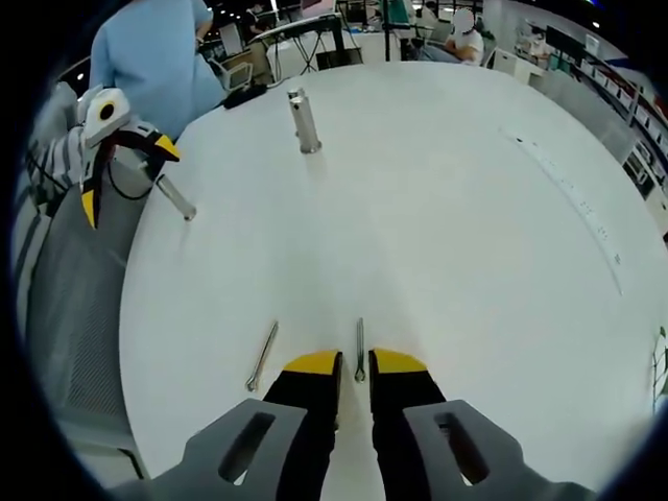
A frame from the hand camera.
1. Find out if the table at (450,209) is farther than 30 cm from the camera
A: Yes B: No
B
2. The point at (386,346) vs the point at (409,229), which is nearer the lens?
A: the point at (409,229) B: the point at (386,346)
B
3. Let me know the depth of the cotter pin at (358,336).
A: 2.6 cm B: 12.9 cm C: 7.6 cm D: 4.4 cm
B
4. Estimate how far from the lens the point at (427,339) is.
A: 2.6 cm B: 5.6 cm C: 1.2 cm D: 12.2 cm
D
5. Estimate the camera's range to the point at (171,327).
A: 14.3 cm B: 7.0 cm
A
